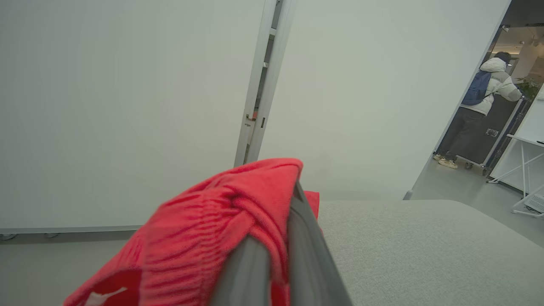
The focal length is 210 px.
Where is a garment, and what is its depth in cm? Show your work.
Pixel: (467, 118)
Edge pixels: (445, 158), (472, 110)
Apparent span = √((472 − 445)² + (158 − 110)²) = 55 px
True span ≈ 73.7 cm
Depth = focal length × true span ÷ apparent span = 210 × 73.7 ÷ 55 = 281.4 cm
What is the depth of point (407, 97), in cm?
86.8
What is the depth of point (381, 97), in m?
0.819
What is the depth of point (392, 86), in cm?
81.6
